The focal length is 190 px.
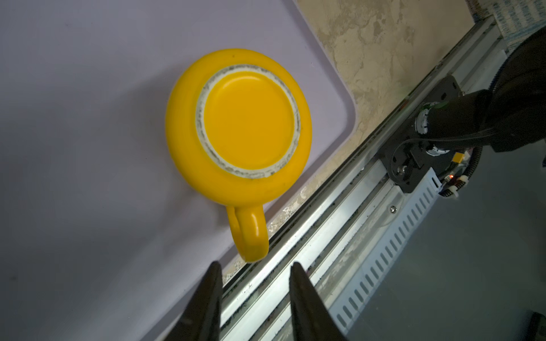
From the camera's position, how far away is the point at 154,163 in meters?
0.165

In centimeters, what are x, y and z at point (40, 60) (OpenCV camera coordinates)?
(-16.7, -7.4, 14.4)

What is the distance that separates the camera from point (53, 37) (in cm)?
14.7

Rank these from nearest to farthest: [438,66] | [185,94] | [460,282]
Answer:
[185,94]
[460,282]
[438,66]

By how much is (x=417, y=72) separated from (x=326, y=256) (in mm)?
289

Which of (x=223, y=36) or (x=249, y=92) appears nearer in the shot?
(x=249, y=92)

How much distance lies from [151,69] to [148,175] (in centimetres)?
8.7

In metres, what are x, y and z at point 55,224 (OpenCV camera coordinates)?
(-0.153, 0.042, 0.141)

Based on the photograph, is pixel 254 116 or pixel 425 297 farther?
pixel 425 297

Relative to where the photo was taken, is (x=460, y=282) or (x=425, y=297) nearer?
(x=425, y=297)

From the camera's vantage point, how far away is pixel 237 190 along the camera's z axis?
0.300ft

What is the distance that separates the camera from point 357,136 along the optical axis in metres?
0.243

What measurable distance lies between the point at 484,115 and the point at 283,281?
10.36 inches

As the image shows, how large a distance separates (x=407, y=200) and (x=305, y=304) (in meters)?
0.270

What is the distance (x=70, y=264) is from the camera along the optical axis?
0.143m

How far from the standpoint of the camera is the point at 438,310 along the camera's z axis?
0.265m

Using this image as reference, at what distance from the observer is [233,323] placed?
0.184 m

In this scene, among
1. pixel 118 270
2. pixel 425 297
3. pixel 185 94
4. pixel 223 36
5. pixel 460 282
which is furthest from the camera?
pixel 460 282

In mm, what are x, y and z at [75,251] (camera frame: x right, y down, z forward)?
(-140, 62, 144)

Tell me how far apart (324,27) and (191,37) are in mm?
162

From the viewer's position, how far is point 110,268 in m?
0.151

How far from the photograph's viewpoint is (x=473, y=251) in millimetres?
297

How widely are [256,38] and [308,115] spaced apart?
141 mm
